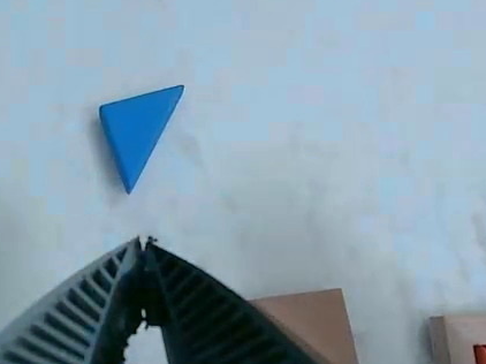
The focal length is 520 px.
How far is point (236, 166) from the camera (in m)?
0.19
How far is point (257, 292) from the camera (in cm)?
17.9
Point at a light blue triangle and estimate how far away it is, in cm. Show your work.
Pixel: (139, 129)
Endpoints: (99, 109), (158, 141)
Size in the image = √((158 − 99)² + (141 − 109)²) = 67 px
Real size ≈ 2.4 cm
Distance from the camera = focal length × real size / size in the image = 520 × 2.4 / 67 = 18.6 cm
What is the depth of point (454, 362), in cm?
17.7
